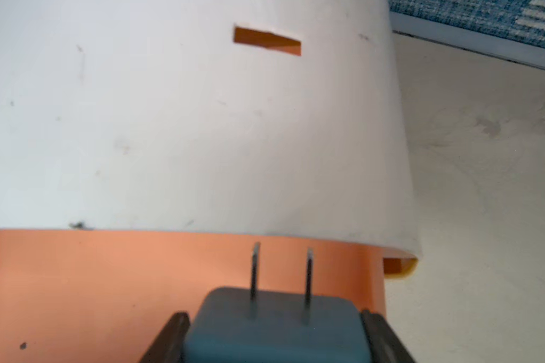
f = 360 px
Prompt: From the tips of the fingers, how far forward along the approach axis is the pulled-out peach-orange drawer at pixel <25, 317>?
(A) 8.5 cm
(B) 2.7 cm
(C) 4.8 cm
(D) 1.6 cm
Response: C

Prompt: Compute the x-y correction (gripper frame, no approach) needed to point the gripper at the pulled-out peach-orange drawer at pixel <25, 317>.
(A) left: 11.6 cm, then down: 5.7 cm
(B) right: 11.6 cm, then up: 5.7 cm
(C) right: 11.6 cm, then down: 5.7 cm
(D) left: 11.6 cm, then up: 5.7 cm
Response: A

